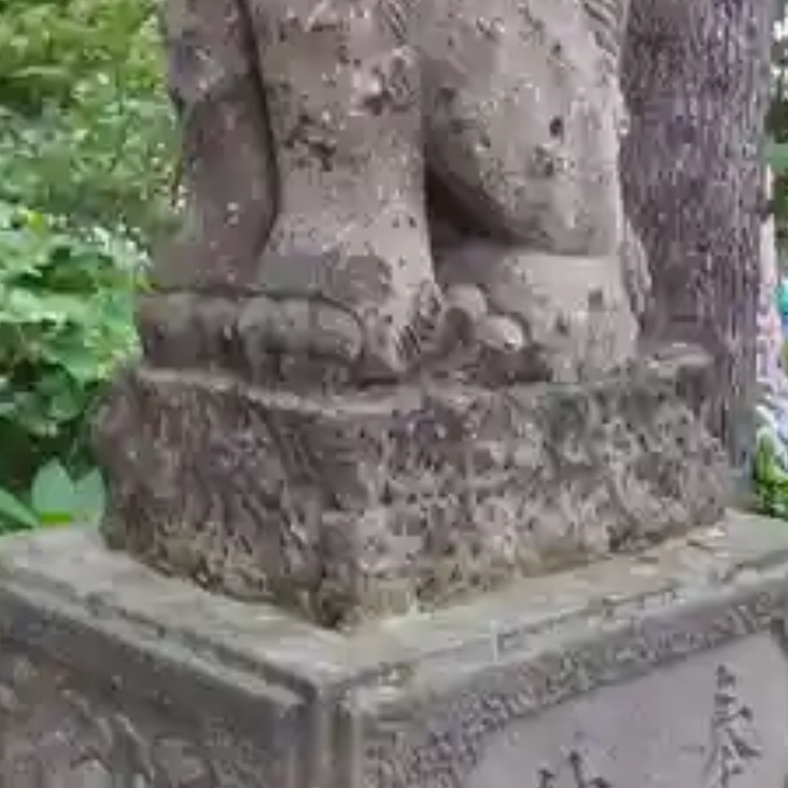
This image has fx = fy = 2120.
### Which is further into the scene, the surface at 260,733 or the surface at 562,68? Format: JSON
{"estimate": "surface at 562,68"}

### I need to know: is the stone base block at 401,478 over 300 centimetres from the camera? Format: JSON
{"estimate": false}

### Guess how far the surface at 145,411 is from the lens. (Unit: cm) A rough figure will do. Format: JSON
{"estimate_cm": 192}

